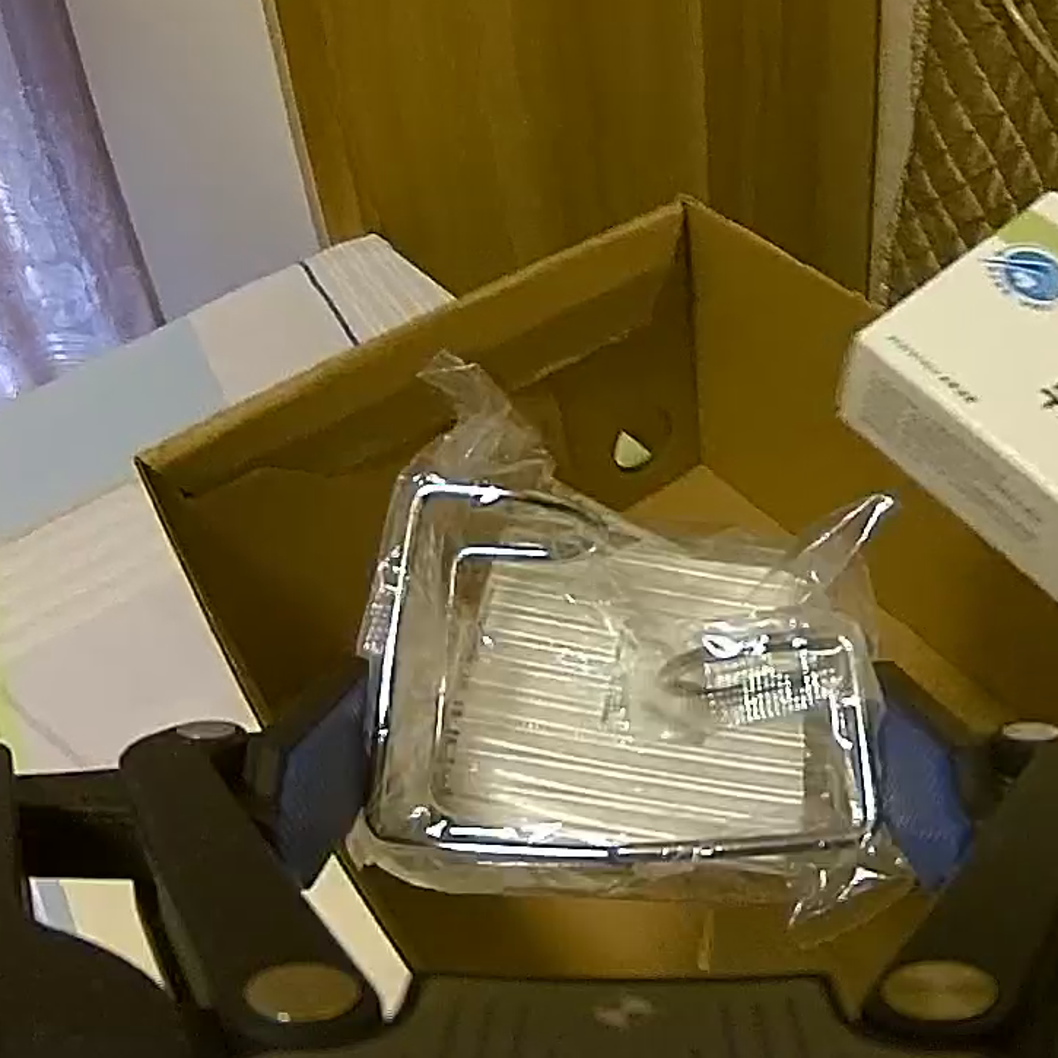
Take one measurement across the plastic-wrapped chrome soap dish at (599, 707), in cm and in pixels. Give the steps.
True size ≈ 6.9 cm
Edge pixels: (368, 617), (872, 656)
Size in the image = √((872 − 368)² + (656 − 617)²) = 506 px
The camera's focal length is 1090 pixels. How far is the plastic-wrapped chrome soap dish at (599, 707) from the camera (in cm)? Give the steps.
Depth = focal length × true size / size in the image = 1090 × 6.9 / 506 = 14.9 cm
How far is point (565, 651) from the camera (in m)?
0.145
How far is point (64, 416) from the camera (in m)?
0.528
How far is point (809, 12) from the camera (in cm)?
79.3
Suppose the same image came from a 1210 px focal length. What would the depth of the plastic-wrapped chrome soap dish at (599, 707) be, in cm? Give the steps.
Depth = focal length × true size / size in the image = 1210 × 6.9 / 506 = 16.5 cm
